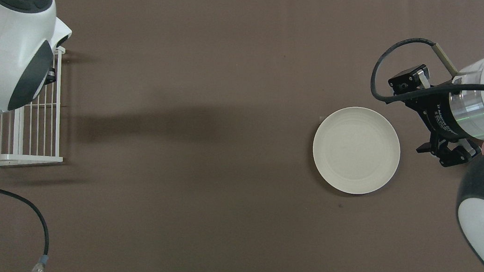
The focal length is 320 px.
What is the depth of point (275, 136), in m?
0.855
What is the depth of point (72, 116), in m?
0.858
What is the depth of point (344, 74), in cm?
87.7
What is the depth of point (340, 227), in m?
0.828
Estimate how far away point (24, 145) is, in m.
0.843
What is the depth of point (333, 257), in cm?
81.6
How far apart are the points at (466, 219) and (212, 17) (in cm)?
81.9
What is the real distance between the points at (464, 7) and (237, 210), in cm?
83.7
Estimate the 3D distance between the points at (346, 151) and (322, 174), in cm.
8.9
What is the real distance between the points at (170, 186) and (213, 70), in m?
0.332
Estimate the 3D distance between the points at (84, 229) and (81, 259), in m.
0.074
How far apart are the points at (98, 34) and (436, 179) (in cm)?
99.9
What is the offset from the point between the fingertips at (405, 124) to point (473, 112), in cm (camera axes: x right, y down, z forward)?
-1.4, -1.0, -20.3
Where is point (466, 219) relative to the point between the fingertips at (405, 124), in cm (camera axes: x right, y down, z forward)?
-6.4, 7.2, -27.9
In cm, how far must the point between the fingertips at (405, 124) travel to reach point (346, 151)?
33.5
